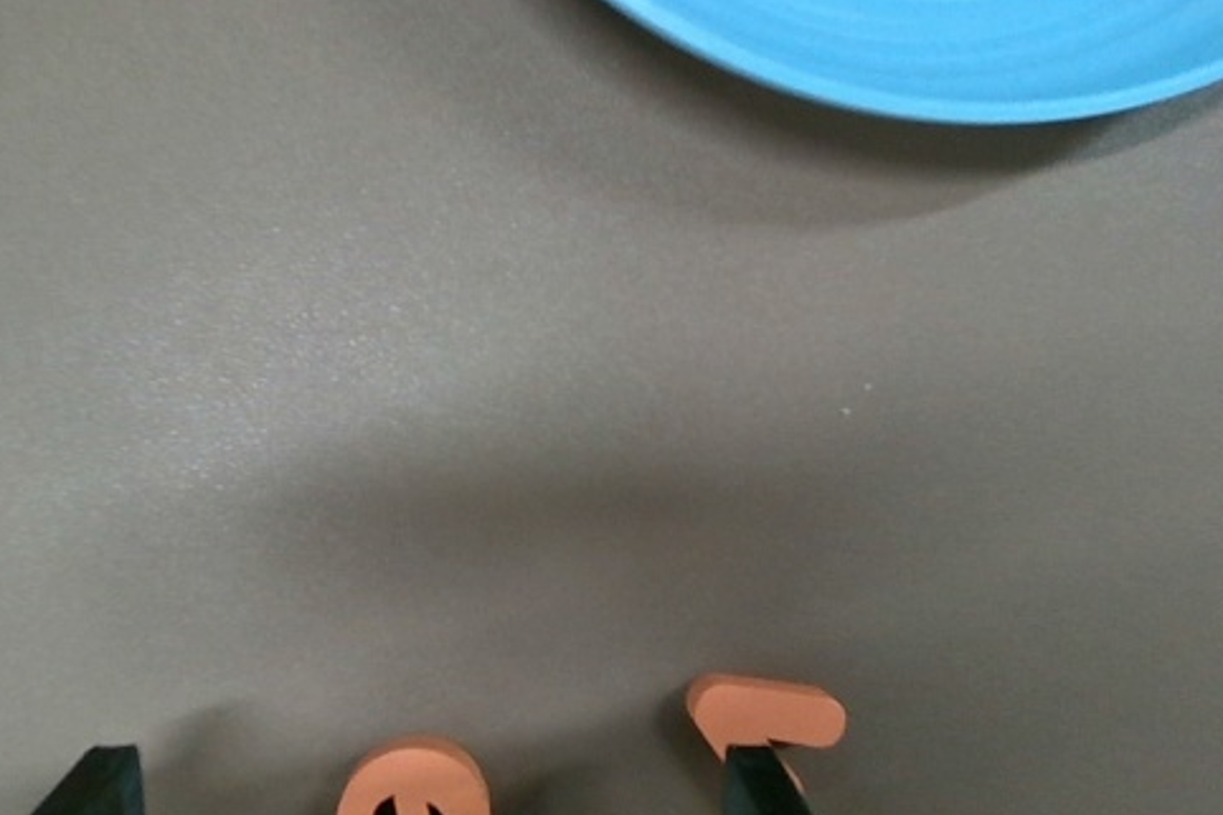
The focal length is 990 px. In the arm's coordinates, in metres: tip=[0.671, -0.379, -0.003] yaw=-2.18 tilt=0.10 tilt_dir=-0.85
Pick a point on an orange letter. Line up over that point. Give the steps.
Orange letter: at (425, 775)
Where the gripper would land: (435, 766)
Offset right in the picture ≈ -0.002 m
Offset up in the picture ≈ -0.001 m
Picture right, in the arm's axes = (cos(yaw), sin(yaw)) = (cos(-2.18), sin(-2.18)) = (-0.572, -0.820)
Picture up, in the arm's axes = (-sin(yaw), cos(yaw)) = (0.820, -0.572)
Move = offset right × picture right + offset up × picture up = -0.002 × (-0.572, -0.820) + (-0.001) × (0.820, -0.572) = (0.000, 0.002) m
New position = tip + move = (0.671, -0.379) + (0.000, 0.002) = (0.671, -0.377) m
Distance to move = √(0.000² + 0.002²) = 0.002 m
Lined up before moving (within 0.02 m)? 0.002 < 0.02, so yes
